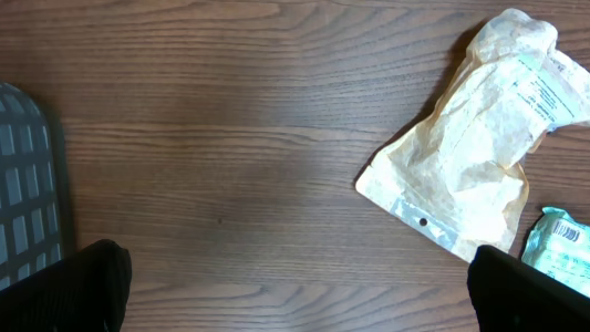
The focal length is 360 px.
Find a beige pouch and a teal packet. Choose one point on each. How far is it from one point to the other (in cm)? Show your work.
Beige pouch: pixel (445, 177), depth ≈ 33.0 cm
Teal packet: pixel (571, 252), depth ≈ 34.7 cm
Gap across the image ≈ 15.2 cm
Depth gap = 34.7 − 33.0 = 1.7 cm
Distance = √(gap across the image² + depth gap²) = √(15.2² + 1.7²) = 15.3 cm
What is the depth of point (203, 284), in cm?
36.6
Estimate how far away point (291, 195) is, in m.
0.365
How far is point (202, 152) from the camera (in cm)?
36.2
